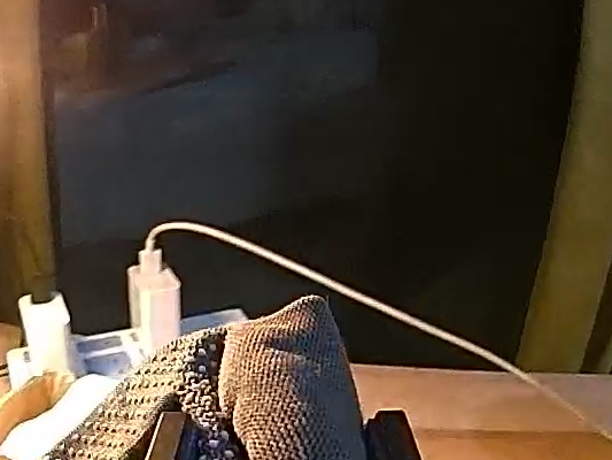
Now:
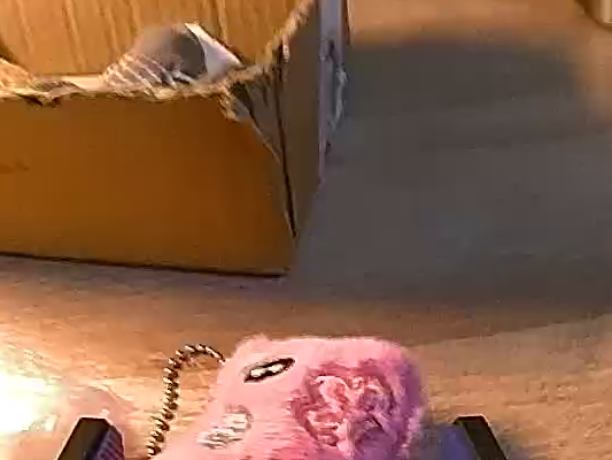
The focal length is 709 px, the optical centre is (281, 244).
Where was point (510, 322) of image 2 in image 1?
out of view
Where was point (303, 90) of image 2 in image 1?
out of view
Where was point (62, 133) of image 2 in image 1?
out of view
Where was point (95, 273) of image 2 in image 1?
out of view
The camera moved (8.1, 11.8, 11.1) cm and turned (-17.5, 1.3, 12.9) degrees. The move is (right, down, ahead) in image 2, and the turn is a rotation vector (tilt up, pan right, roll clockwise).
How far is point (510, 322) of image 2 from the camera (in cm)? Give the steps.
Match in image 1: out of view, so can't triangulate
Estimated depth ≈ 18.0 cm
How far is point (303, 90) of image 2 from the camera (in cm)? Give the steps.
Match in image 1: out of view, so can't triangulate
Estimated depth ≈ 18.8 cm
